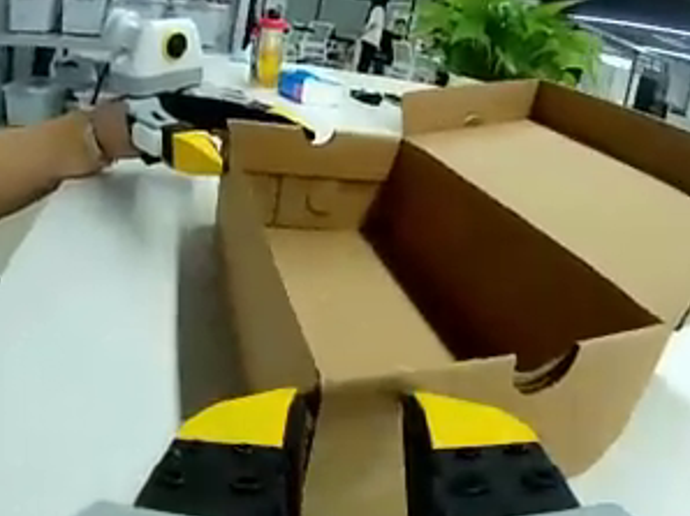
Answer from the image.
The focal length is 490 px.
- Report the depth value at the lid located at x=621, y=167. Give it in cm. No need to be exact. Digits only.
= 33
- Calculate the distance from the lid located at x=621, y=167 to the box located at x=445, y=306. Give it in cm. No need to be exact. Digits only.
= 18
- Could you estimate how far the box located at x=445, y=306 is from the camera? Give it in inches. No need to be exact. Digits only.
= 13
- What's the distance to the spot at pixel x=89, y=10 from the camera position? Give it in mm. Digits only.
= 2087
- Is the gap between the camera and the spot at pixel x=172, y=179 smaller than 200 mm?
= Nope
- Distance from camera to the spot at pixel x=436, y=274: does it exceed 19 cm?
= Yep
